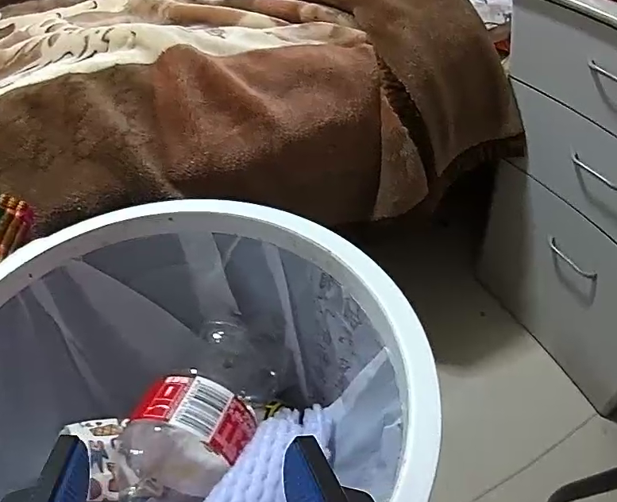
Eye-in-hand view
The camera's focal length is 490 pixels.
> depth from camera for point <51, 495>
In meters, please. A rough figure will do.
approximately 0.08 m
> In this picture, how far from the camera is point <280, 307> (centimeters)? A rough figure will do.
approximately 27 cm
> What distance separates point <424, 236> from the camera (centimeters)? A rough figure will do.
approximately 101 cm
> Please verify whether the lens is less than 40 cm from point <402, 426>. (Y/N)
Y
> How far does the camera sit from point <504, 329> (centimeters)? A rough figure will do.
approximately 83 cm
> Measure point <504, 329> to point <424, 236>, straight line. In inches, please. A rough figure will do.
approximately 11 in
